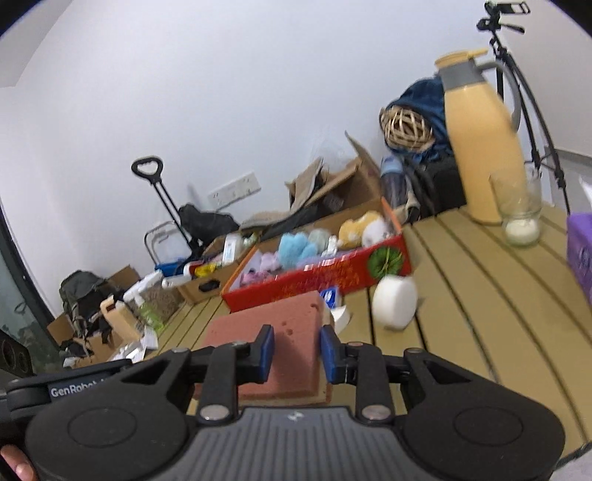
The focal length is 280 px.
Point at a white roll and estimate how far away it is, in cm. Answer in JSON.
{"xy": [395, 294], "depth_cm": 29.6}
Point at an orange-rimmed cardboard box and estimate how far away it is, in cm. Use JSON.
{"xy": [348, 271], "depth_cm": 41.6}
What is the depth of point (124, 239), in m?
1.42
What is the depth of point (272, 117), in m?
1.03
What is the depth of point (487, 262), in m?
0.33
